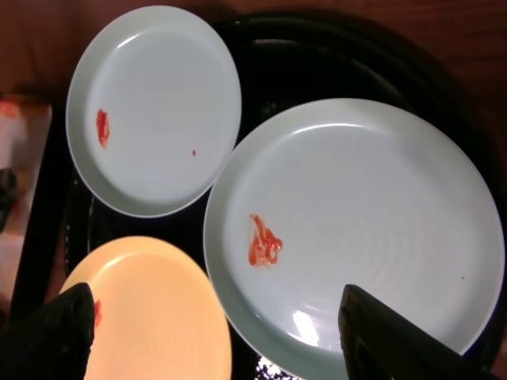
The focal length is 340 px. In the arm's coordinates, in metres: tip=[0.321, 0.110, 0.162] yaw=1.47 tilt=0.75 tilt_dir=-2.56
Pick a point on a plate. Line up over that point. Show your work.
Plate: at (361, 188)
Spot straight below the gripper: (334, 267)
Offset right in the picture ≈ 0.020 m
Offset up in the picture ≈ 0.053 m
Picture right, in the arm's axes = (cos(yaw), sin(yaw)) = (cos(1.47), sin(1.47)) = (0.101, 0.995)
Picture up, in the arm's axes = (-sin(yaw), cos(yaw)) = (-0.995, 0.101)
Move = offset right · picture right + offset up · picture up = 0.020 · (0.101, 0.995) + 0.053 · (-0.995, 0.101) = (-0.051, 0.025) m
Goal = tip + move = (0.321, 0.110) + (-0.051, 0.025) = (0.270, 0.135) m
Distance to move = √((-0.051)² + 0.025²) = 0.057 m
Lined up before moving (within 0.02 m)? 0.057 ≥ 0.02, so no
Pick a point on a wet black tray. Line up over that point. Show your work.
Wet black tray: at (311, 58)
Spot straight below the gripper: (334, 267)
Offset right in the picture ≈ -0.012 m
Offset up in the picture ≈ 0.155 m
Picture right, in the arm's axes = (cos(yaw), sin(yaw)) = (cos(1.47), sin(1.47)) = (0.101, 0.995)
Picture up, in the arm's axes = (-sin(yaw), cos(yaw)) = (-0.995, 0.101)
Move = offset right · picture right + offset up · picture up = -0.012 · (0.101, 0.995) + 0.155 · (-0.995, 0.101) = (-0.155, 0.004) m
Goal = tip + move = (0.321, 0.110) + (-0.155, 0.004) = (0.166, 0.114) m
Distance to move = √((-0.155)² + 0.004²) = 0.155 m
Lined up before moving (within 0.02 m)? 0.155 ≥ 0.02, so no
